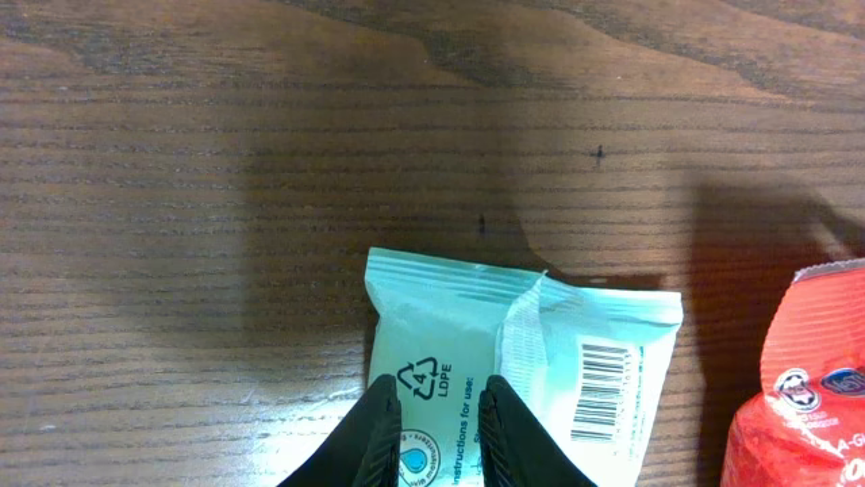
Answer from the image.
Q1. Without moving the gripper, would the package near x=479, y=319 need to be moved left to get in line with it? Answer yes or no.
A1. Yes

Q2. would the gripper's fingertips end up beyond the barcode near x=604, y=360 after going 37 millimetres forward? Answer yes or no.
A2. Yes

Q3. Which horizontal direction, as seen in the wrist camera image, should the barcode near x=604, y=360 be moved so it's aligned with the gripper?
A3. left

